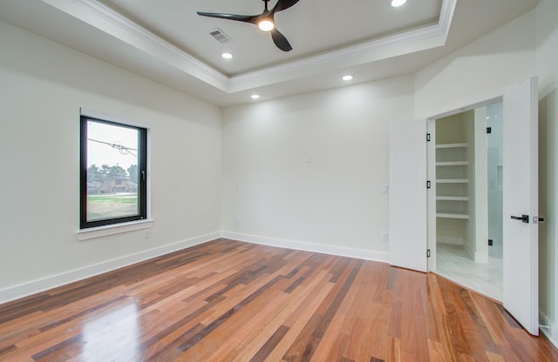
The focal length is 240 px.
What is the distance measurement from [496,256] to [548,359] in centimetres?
268

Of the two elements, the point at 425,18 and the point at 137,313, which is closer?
the point at 137,313

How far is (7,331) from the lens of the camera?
198cm

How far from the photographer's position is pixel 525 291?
79.4 inches

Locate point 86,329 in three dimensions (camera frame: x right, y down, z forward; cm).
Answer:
(-162, 125, 202)

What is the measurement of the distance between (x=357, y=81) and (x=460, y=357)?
3517 mm

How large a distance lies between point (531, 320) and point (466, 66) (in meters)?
2.57

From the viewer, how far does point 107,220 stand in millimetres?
3357

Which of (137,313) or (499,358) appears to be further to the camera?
(137,313)

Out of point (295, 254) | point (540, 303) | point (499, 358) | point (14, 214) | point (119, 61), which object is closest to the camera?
point (499, 358)

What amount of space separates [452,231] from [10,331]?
20.8ft

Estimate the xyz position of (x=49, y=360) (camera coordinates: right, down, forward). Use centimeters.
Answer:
(-160, 125, 167)

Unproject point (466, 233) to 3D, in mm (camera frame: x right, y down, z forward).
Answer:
(3445, 972, 4414)

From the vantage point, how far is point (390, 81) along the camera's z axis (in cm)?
365

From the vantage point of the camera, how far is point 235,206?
509 cm

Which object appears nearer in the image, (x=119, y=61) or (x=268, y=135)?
(x=119, y=61)

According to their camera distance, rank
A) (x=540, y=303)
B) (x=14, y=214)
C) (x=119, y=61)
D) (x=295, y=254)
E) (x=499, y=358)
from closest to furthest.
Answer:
(x=499, y=358) → (x=540, y=303) → (x=14, y=214) → (x=119, y=61) → (x=295, y=254)

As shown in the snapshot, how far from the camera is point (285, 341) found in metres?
1.87

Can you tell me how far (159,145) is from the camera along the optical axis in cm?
399

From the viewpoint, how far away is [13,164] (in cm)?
251

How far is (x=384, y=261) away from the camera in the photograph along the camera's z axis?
3637mm

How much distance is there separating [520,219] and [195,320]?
2.95 metres

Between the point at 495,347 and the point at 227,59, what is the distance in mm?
4379
